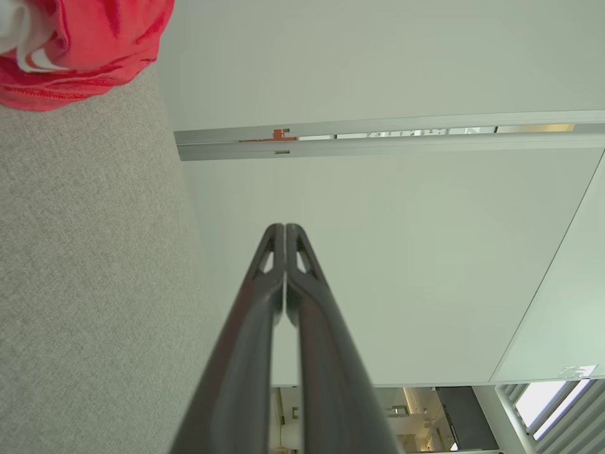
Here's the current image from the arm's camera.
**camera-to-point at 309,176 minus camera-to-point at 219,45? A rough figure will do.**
6 inches

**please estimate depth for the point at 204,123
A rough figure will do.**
26 inches

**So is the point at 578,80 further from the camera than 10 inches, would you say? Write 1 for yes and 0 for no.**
1

